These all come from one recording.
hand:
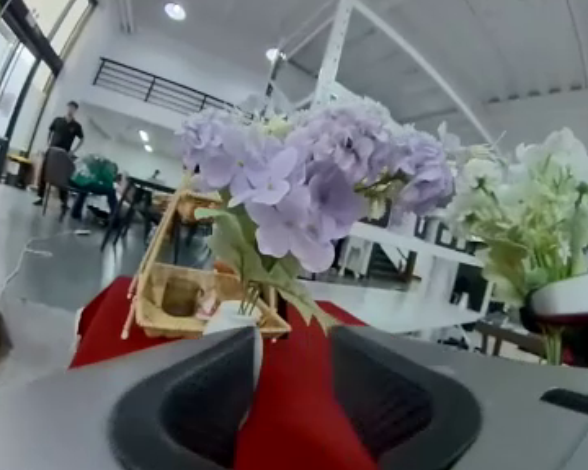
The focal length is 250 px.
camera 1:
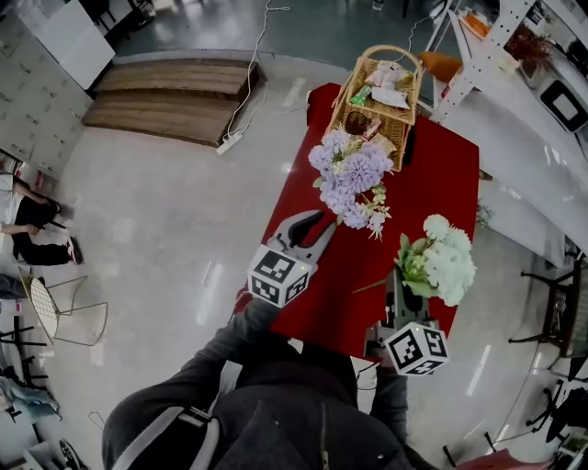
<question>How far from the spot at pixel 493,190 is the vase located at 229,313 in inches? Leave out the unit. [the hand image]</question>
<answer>9.7</answer>
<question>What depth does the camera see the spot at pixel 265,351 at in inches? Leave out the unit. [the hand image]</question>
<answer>15.2</answer>
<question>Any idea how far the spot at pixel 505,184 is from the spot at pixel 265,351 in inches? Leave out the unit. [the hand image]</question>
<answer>15.3</answer>
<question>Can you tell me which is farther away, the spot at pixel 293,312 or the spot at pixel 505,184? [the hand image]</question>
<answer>spot at pixel 293,312</answer>
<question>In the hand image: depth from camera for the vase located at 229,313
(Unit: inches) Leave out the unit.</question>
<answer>8.1</answer>
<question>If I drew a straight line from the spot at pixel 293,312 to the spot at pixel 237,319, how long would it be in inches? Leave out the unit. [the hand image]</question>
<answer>16.5</answer>
